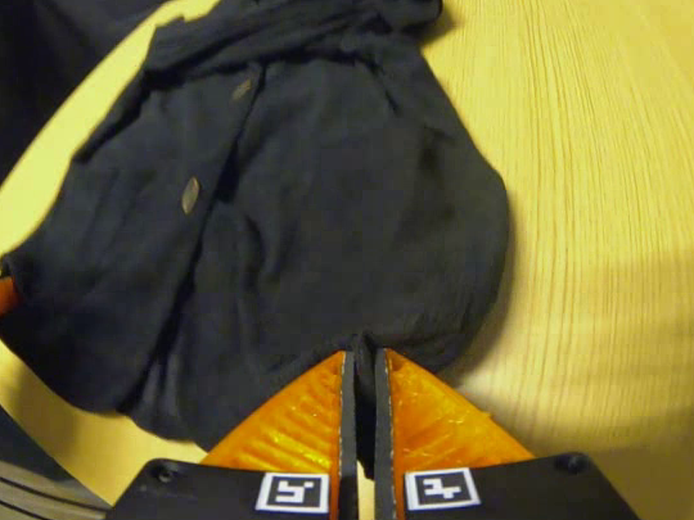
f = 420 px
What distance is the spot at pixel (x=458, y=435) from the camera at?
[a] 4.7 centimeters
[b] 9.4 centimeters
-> b
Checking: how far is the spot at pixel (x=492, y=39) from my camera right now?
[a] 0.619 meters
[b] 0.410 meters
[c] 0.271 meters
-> c
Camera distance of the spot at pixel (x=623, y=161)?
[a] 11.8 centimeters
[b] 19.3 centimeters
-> b
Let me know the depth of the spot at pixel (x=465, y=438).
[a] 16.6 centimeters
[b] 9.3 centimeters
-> b
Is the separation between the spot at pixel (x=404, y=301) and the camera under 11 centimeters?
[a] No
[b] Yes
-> a
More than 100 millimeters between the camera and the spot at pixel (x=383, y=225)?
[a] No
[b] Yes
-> b
